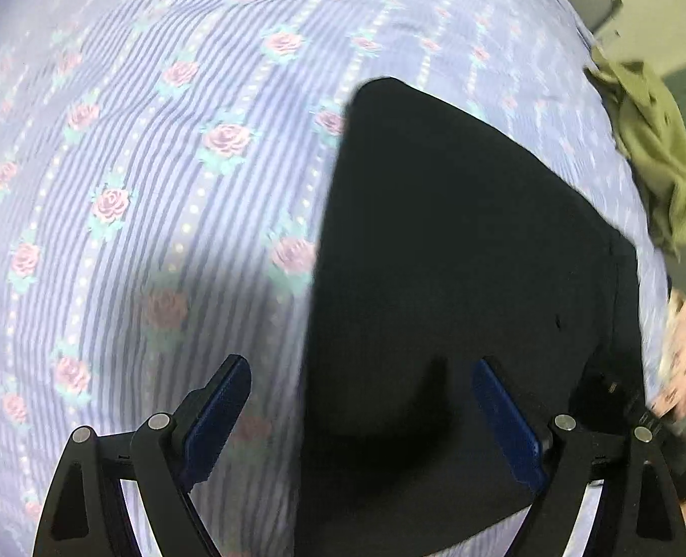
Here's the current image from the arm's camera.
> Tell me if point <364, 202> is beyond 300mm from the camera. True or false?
False.
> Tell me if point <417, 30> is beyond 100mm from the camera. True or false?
True.
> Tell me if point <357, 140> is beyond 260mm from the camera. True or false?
False.
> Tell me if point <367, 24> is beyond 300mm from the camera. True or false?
False.
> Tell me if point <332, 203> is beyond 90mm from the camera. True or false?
True.
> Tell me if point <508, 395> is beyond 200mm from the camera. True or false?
False.
